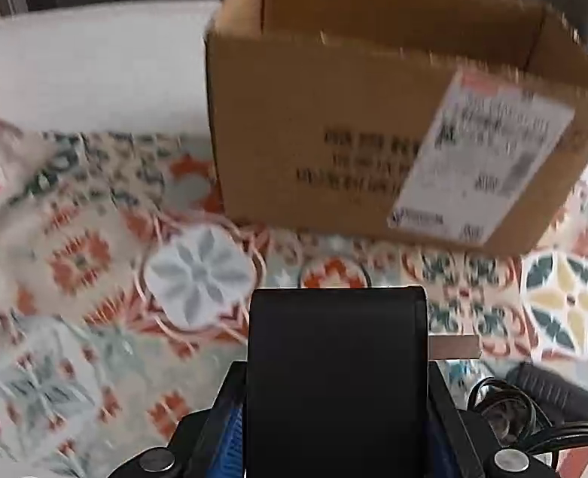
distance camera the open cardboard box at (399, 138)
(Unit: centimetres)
25.6 centimetres
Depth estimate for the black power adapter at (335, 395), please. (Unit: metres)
0.099 metres
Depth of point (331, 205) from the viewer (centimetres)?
30.9 centimetres
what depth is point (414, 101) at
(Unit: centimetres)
23.4 centimetres
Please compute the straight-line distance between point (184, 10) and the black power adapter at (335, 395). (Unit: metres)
0.607 metres
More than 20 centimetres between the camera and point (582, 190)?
Yes
